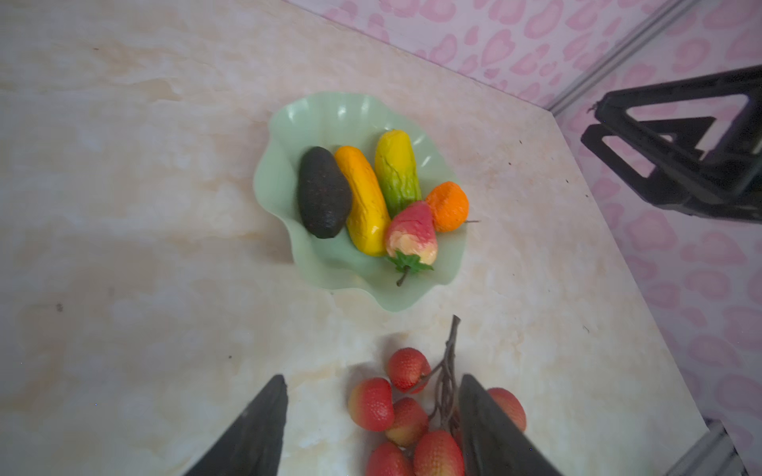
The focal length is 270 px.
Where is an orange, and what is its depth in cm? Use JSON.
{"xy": [448, 200], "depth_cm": 27.8}
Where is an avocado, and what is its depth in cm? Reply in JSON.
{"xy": [324, 192], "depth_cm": 24.5}
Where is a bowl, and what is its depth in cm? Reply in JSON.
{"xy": [329, 119], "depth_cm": 29.0}
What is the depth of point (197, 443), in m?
0.18
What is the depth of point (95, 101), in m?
0.24
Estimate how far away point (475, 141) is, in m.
0.50
